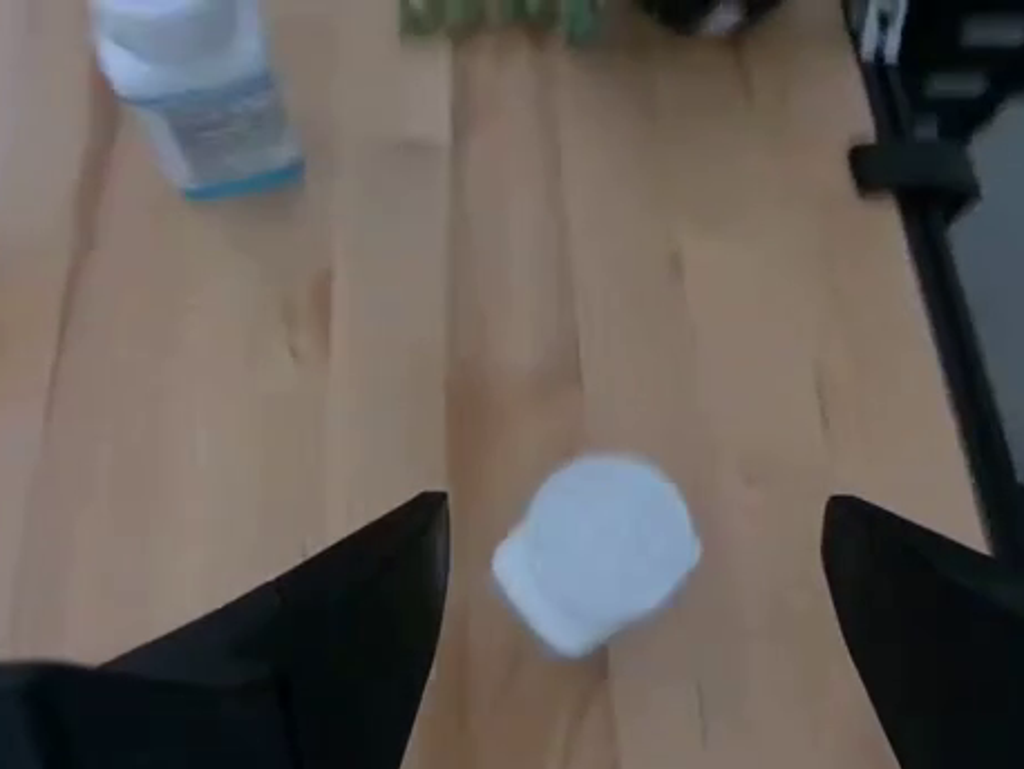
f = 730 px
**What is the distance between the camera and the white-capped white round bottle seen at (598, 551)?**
Seen from the camera, the white-capped white round bottle seen at (598, 551) lies at a depth of 16.5 centimetres.

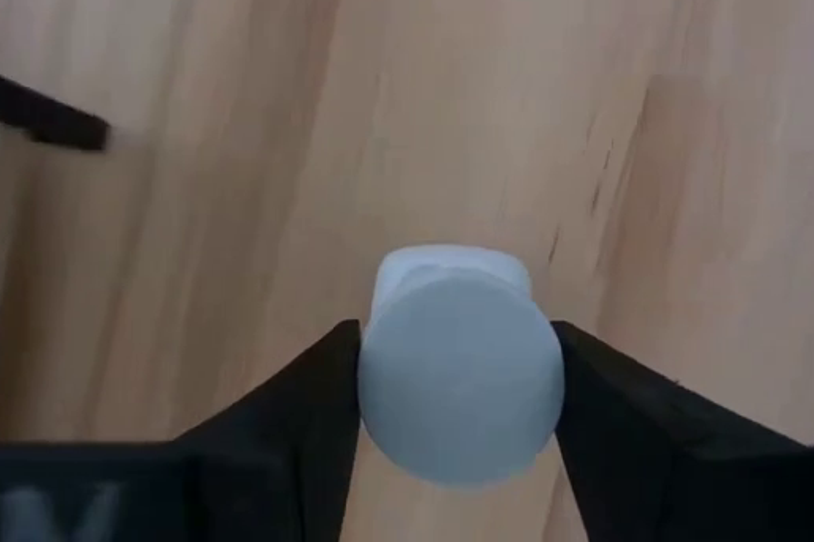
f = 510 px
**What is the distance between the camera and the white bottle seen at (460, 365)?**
Seen from the camera, the white bottle seen at (460, 365) lies at a depth of 9.3 centimetres.

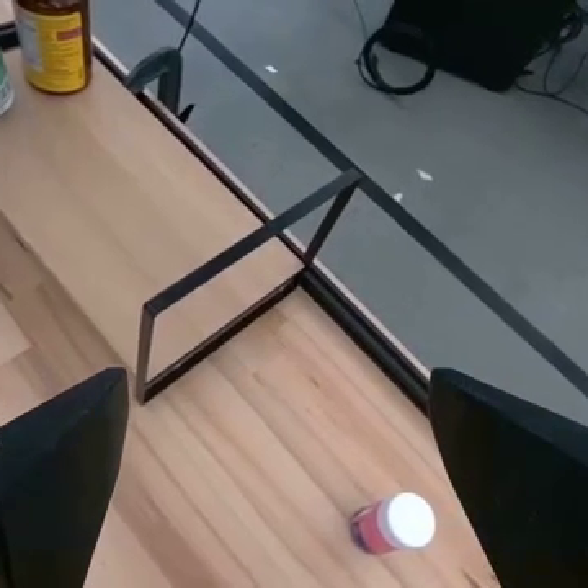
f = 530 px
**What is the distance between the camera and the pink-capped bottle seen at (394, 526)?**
Seen from the camera, the pink-capped bottle seen at (394, 526) lies at a depth of 38.4 centimetres.

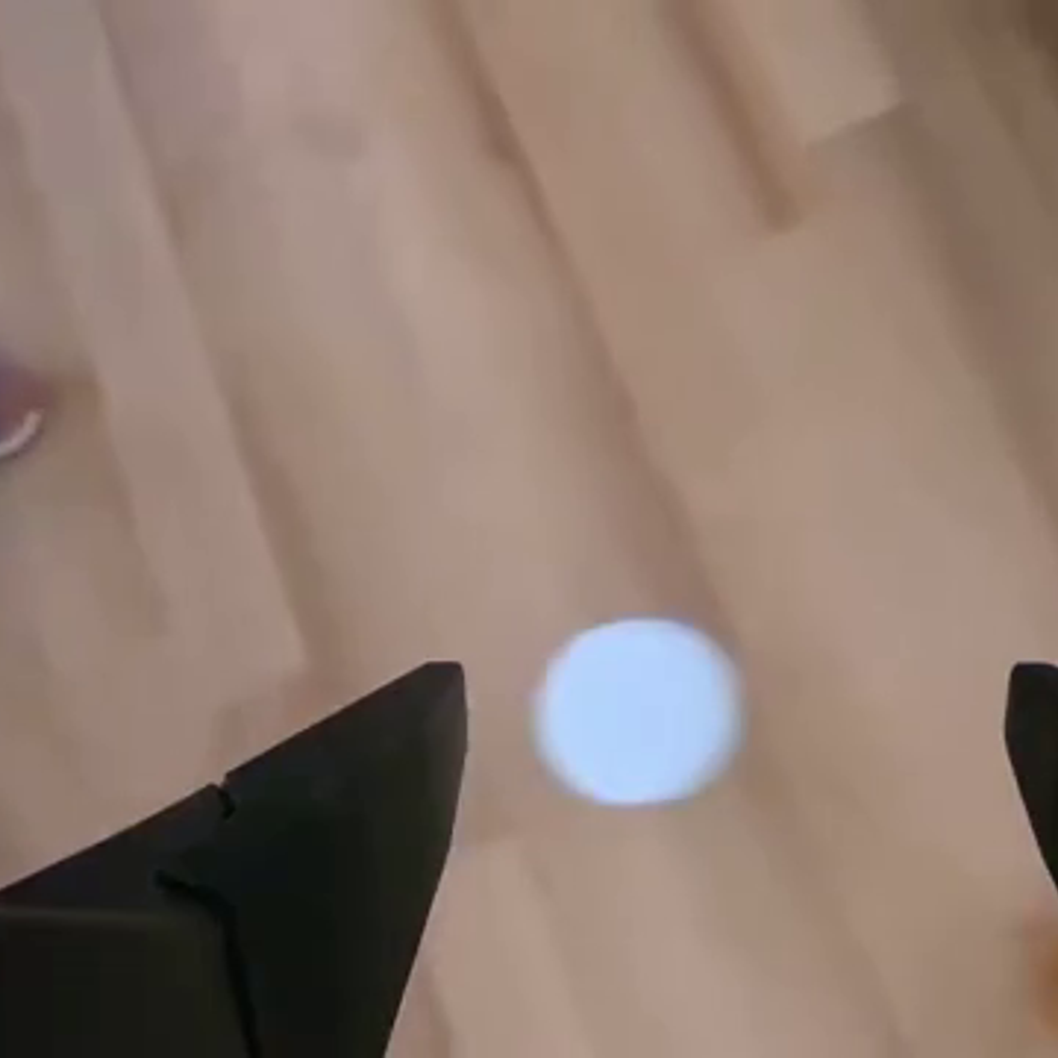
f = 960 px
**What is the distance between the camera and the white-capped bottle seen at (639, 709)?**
Seen from the camera, the white-capped bottle seen at (639, 709) lies at a depth of 22.5 centimetres.

